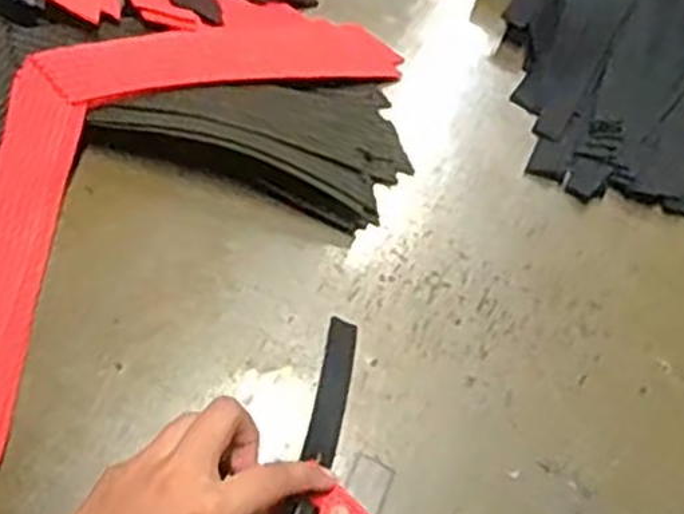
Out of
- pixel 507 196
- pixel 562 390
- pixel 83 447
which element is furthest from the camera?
pixel 507 196

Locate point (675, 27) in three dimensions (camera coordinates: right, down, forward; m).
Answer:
(0.185, -0.129, 0.561)

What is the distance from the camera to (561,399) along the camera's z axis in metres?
0.490

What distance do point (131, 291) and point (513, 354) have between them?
0.205 m

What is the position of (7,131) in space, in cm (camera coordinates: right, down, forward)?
(-18.4, -7.0, 48.6)

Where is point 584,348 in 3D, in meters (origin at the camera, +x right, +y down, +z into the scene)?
(0.125, 0.049, 0.505)

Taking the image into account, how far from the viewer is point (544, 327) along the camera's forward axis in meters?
0.508

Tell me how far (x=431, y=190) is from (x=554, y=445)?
15.6 cm

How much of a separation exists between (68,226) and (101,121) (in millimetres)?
63

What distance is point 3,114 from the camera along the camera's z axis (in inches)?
19.42

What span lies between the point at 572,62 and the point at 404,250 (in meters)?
0.151

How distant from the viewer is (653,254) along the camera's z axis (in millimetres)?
540

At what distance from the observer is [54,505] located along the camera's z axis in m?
0.431

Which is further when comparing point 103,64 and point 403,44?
point 403,44

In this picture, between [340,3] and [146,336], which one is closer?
[146,336]

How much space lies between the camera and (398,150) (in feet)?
1.800

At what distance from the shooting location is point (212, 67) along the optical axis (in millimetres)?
528

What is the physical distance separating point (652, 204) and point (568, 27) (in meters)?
0.113

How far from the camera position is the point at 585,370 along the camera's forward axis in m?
0.500

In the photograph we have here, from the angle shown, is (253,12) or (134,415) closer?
(134,415)

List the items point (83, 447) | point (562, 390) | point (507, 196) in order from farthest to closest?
point (507, 196) > point (562, 390) > point (83, 447)

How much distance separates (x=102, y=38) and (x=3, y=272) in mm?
146

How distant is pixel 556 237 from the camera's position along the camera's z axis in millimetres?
536
